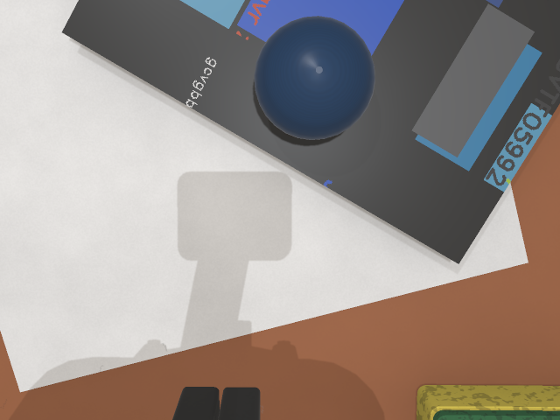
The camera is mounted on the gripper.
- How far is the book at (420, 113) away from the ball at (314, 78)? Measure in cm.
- 5.8 centimetres
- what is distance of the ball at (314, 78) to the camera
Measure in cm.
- 16.0 centimetres
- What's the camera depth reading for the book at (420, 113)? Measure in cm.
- 20.1 centimetres
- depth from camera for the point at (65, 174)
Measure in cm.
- 21.3 centimetres
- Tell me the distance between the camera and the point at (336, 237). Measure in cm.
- 21.7 centimetres
